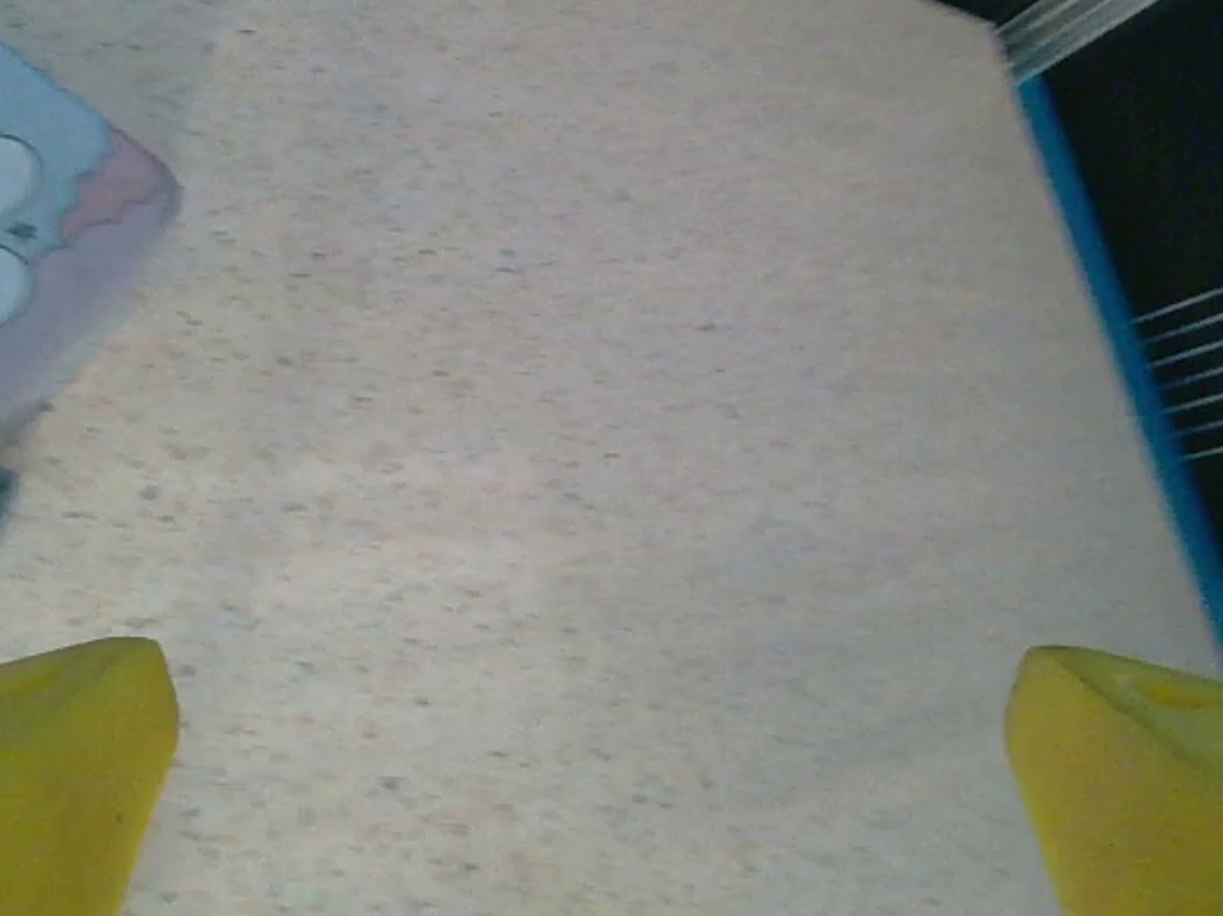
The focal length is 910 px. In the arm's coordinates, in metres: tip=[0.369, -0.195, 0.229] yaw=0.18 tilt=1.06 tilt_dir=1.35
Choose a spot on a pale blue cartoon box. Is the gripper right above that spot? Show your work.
Pale blue cartoon box: pixel (1, 217)
Spot straight below the gripper: (158, 754)
Gap right in the image ≈ -0.072 m
Gap up in the image ≈ 0.111 m
Image right, in the arm's axes = (cos(yaw), sin(yaw)) = (cos(0.18), sin(0.18)) = (0.984, 0.179)
Image up, in the arm's axes = (-sin(yaw), cos(yaw)) = (-0.179, 0.984)
Move = gap right * image right + gap up * image up = -0.072 * (0.984, 0.179) + 0.111 * (-0.179, 0.984) = (-0.091, 0.096) m
Target = tip + move = (0.369, -0.195) + (-0.091, 0.096) = (0.278, -0.099) m
Length of the move = sqrt((-0.091)^2 + 0.096^2) = 0.132 m
Lined up (within 0.02 m)? 0.132 >= 0.02, so no
